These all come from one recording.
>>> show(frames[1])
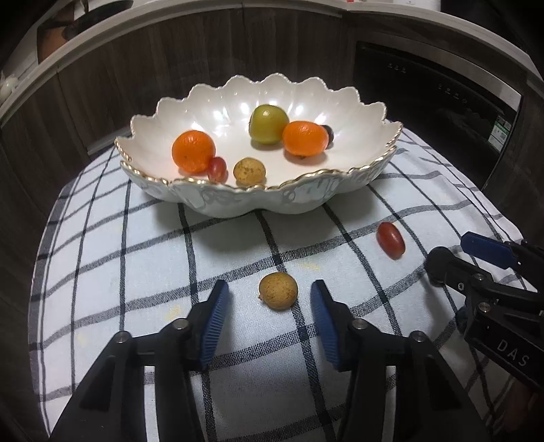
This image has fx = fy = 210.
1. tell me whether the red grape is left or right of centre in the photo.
right
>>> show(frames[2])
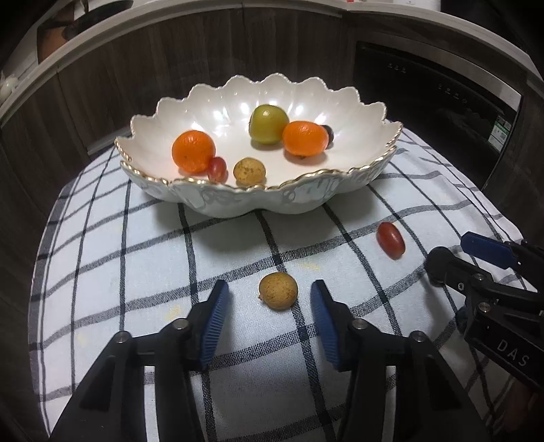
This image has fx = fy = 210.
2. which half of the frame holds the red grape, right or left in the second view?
right
